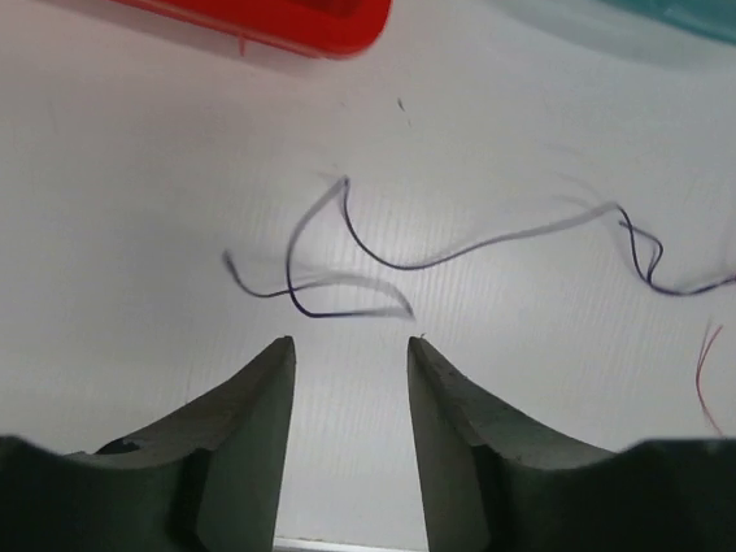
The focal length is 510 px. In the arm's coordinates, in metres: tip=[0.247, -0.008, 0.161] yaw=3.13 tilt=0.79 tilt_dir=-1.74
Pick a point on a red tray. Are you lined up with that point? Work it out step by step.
Red tray: pixel (309, 12)
Spot straight below the gripper: (298, 296)
Gap right in the image ≈ 0.001 m
Gap up in the image ≈ 0.125 m
Image right, in the arm's axes = (cos(yaw), sin(yaw)) = (cos(3.13), sin(3.13)) = (-1.000, 0.012)
Image up, in the arm's axes = (-sin(yaw), cos(yaw)) = (-0.012, -1.000)
Move = gap right × image right + gap up × image up = 0.001 × (-1.000, 0.012) + 0.125 × (-0.012, -1.000) = (-0.003, -0.125) m
Target = tip + move = (0.247, -0.008) + (-0.003, -0.125) = (0.244, -0.133) m
Length of the move = √((-0.003)² + (-0.125)²) = 0.125 m
Lined up (within 0.02 m)? 0.125 ≥ 0.02, so no
